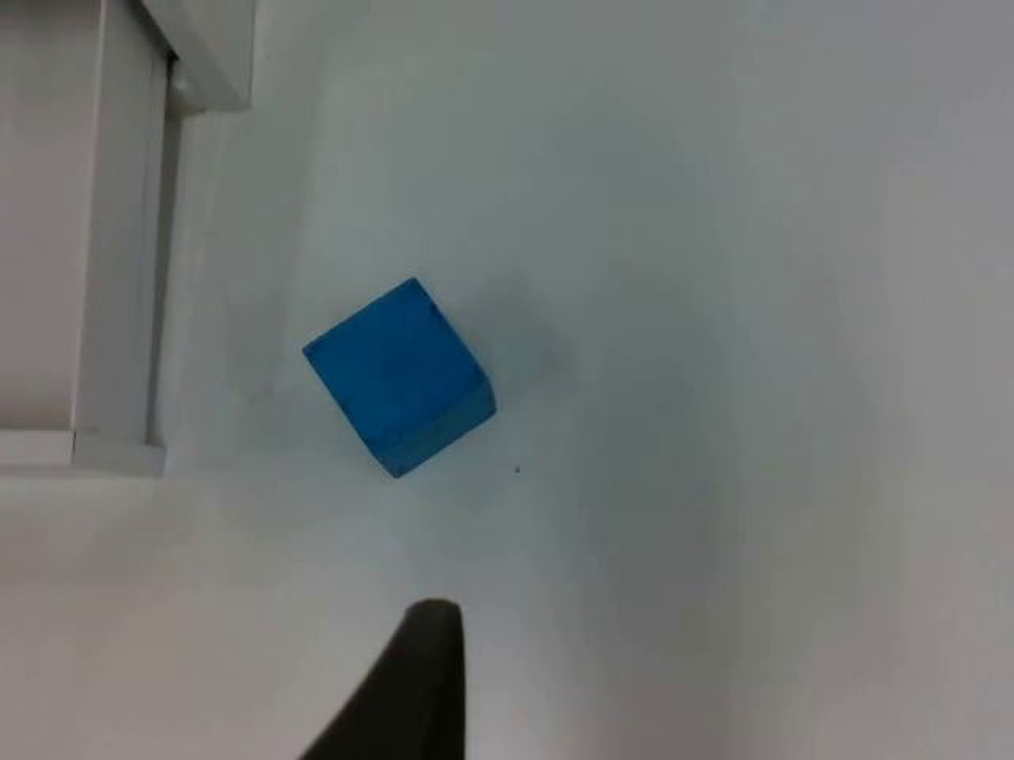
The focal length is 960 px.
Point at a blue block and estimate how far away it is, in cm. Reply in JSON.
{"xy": [409, 387], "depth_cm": 33.8}
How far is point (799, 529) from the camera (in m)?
0.37
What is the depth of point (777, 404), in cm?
37.9
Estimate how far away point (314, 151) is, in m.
0.42
